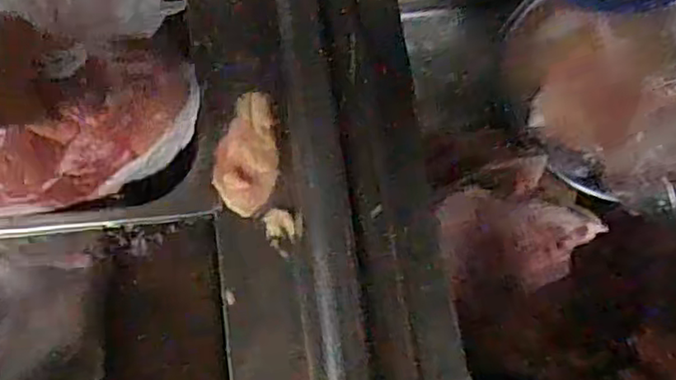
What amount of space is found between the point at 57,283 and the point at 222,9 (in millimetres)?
354

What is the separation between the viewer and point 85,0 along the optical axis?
550mm

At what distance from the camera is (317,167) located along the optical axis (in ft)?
1.631

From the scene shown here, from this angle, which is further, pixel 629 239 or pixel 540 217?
pixel 629 239

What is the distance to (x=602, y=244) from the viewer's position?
0.887 m

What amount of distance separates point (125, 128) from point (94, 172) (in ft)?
0.150

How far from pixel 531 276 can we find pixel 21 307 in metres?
0.550

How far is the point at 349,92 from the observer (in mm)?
545

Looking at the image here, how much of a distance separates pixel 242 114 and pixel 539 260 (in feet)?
1.248

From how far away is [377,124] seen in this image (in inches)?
21.88

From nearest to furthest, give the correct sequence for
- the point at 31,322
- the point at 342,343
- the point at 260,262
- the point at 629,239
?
the point at 342,343 → the point at 260,262 → the point at 31,322 → the point at 629,239

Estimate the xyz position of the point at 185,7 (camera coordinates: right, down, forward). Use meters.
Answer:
(-0.137, -0.164, 0.572)

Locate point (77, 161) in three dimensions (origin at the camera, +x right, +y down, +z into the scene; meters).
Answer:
(-0.201, -0.021, 0.487)

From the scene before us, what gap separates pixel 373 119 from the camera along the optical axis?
0.556 m

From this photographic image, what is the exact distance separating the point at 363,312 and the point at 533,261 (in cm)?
31.5

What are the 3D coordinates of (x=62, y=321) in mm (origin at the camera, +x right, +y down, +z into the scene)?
(-300, 144, 690)

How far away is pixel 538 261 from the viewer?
2.448 ft

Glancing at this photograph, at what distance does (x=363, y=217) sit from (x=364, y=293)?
0.190 ft

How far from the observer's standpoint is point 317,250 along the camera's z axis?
49.1 centimetres

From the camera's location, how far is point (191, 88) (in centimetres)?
50.7

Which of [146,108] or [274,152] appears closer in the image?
[146,108]

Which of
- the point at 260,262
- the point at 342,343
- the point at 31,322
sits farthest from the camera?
the point at 31,322

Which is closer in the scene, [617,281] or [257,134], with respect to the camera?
[257,134]
